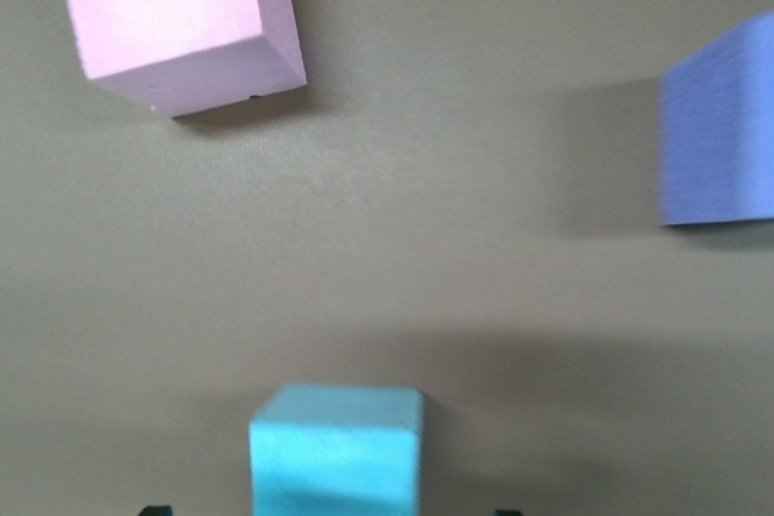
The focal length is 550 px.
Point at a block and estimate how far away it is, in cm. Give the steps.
Position in the image: (334, 449)
Edge pixels: (253, 483), (418, 490)
Size in pixels = sqrt((418 - 253)^2 + (490 - 483)^2) = 165 px
Actual size ≈ 6.0 cm
Depth = focal length * actual size / size in pixels = 550 * 6.0 / 165 = 20.0 cm
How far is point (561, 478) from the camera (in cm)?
24.8
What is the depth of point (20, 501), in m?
0.282
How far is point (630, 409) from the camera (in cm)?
24.0
